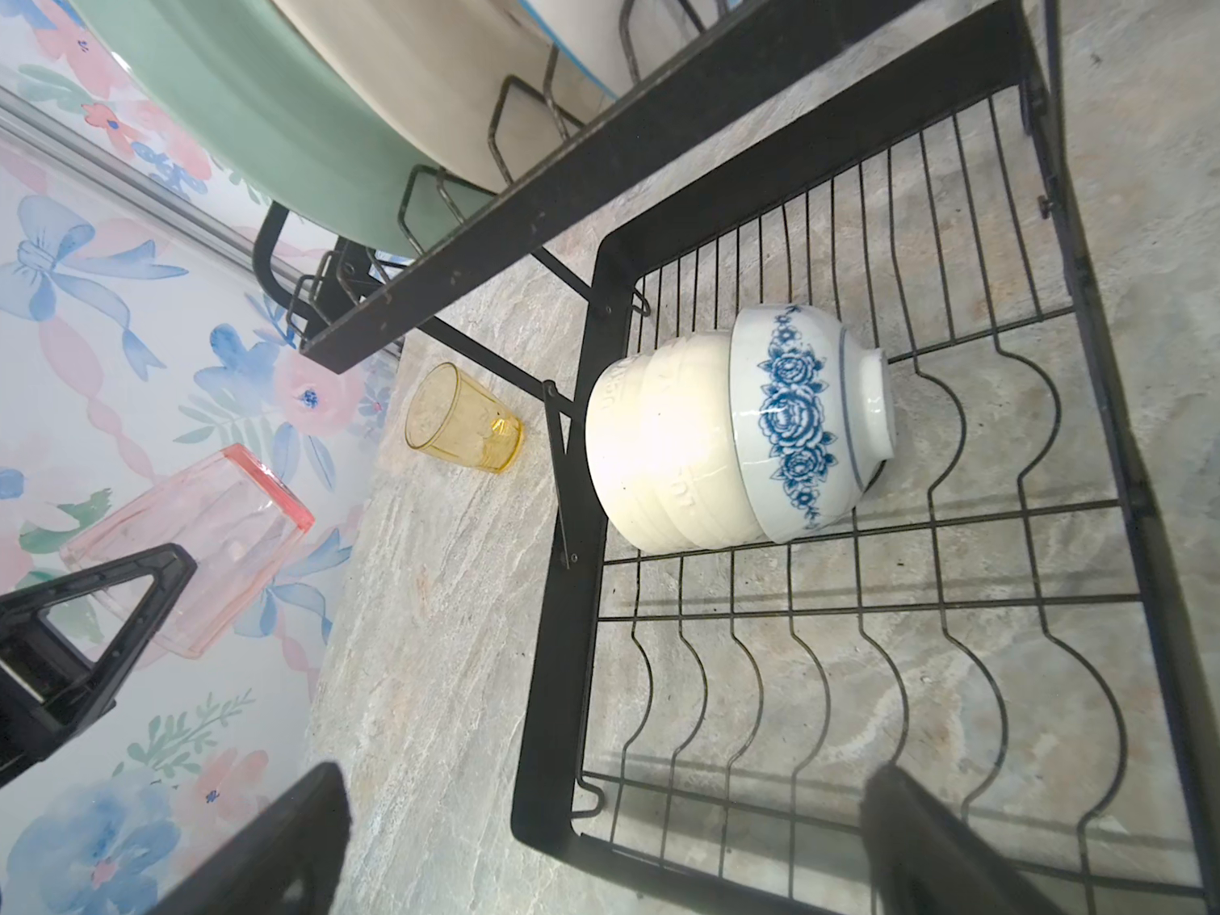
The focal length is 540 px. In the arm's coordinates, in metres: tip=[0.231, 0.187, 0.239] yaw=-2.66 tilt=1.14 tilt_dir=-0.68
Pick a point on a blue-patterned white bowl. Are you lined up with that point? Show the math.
Blue-patterned white bowl: pixel (811, 409)
Spot straight below the gripper: (929, 803)
Offset right in the image ~ 0.018 m (as if seen from straight overhead; perspective puts the point's pixel left of the landing spot)
Offset up in the image ~ 0.135 m
Image right, in the arm's axes = (cos(yaw), sin(yaw)) = (cos(-2.66), sin(-2.66)) = (-0.886, -0.463)
Image up, in the arm's axes = (-sin(yaw), cos(yaw)) = (0.463, -0.886)
Move = offset right * image right + offset up * image up = 0.018 * (-0.886, -0.463) + 0.135 * (0.463, -0.886) = (0.047, -0.128) m
Target = tip + move = (0.231, 0.187) + (0.047, -0.128) = (0.278, 0.059) m
Length of the move = sqrt(0.047**2 + (-0.128)**2) = 0.136 m
Lined up (within 0.02 m)? 0.136 >= 0.02, so no
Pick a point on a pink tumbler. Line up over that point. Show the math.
Pink tumbler: pixel (224, 506)
Spot straight below the gripper: (929, 803)
Offset right in the image ~ -0.250 m
Offset up in the image ~ 0.134 m
Image right, in the arm's axes = (cos(yaw), sin(yaw)) = (cos(-2.66), sin(-2.66)) = (-0.886, -0.463)
Image up, in the arm's axes = (-sin(yaw), cos(yaw)) = (0.463, -0.886)
Move = offset right * image right + offset up * image up = -0.250 * (-0.886, -0.463) + 0.134 * (0.463, -0.886) = (0.284, -0.003) m
Target = tip + move = (0.231, 0.187) + (0.284, -0.003) = (0.515, 0.184) m
Length of the move = sqrt(0.284**2 + (-0.003)**2) = 0.284 m
Lined up before moving (within 0.02 m)? 0.284 >= 0.02, so no
